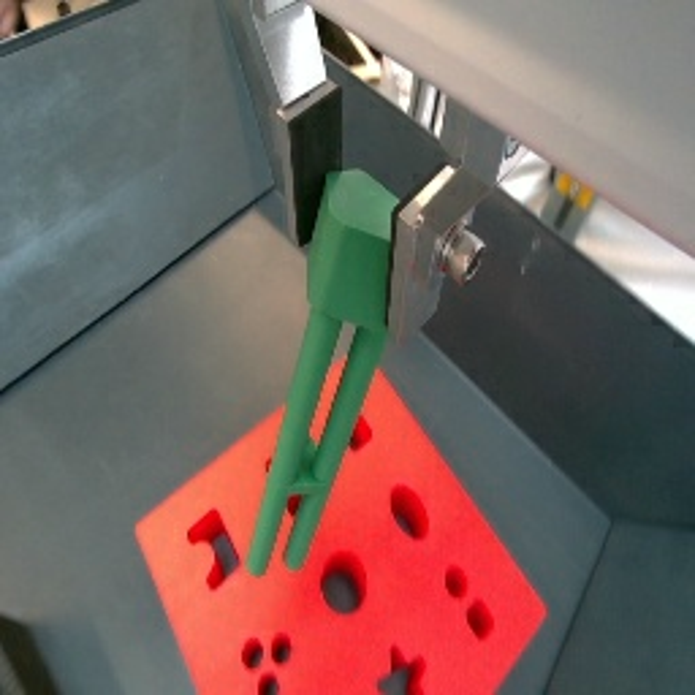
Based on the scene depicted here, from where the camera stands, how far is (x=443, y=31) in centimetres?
7.1

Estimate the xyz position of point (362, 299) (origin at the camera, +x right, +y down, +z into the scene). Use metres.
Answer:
(0.008, -0.012, 0.140)

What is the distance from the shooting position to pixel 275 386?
44.6 cm

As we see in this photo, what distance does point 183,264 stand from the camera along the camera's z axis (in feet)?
1.661

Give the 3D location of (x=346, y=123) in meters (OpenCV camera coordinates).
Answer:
(0.007, -0.188, 0.472)

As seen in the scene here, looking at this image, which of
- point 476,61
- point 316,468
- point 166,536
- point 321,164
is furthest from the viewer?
point 166,536

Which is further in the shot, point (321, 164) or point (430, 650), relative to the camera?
point (430, 650)

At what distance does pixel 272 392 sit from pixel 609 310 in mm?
317

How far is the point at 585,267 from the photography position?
0.360 meters

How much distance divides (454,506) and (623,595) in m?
0.157

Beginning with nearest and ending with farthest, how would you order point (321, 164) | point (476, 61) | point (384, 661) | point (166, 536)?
point (476, 61)
point (321, 164)
point (384, 661)
point (166, 536)

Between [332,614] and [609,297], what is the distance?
29.8 centimetres

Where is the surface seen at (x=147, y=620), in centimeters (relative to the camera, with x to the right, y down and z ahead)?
(-15.7, 16.8, 34.4)

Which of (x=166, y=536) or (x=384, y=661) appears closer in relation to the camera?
(x=384, y=661)

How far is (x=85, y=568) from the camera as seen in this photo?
356mm

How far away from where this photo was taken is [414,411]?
1.472 ft

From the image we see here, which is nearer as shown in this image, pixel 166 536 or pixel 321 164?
pixel 321 164

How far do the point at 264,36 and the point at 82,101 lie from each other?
0.431 m

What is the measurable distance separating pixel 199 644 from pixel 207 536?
0.239ft

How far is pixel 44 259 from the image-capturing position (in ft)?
1.408

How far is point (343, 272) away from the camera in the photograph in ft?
0.446

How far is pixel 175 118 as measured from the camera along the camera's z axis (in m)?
0.499

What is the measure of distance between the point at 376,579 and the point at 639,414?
0.834 feet
